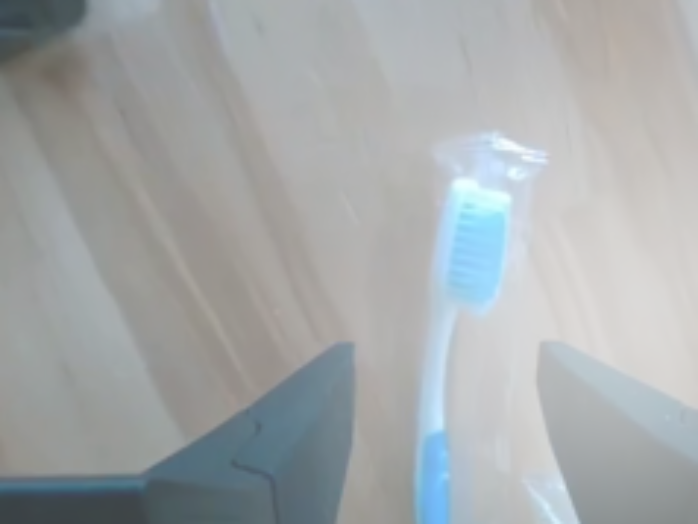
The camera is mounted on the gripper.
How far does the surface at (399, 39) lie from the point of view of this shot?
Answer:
13.2 cm
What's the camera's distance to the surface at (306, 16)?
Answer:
13.3 cm
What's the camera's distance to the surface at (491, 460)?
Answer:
13.9 cm
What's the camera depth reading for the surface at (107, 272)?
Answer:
14.2 cm
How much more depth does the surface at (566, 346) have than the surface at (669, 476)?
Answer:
3.9 cm
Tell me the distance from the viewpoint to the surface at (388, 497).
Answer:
14.4 cm
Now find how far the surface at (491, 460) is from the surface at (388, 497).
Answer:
3.1 cm
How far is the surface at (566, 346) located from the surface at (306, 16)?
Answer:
10.0 cm
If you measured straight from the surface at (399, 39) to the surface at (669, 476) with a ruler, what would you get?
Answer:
11.3 cm
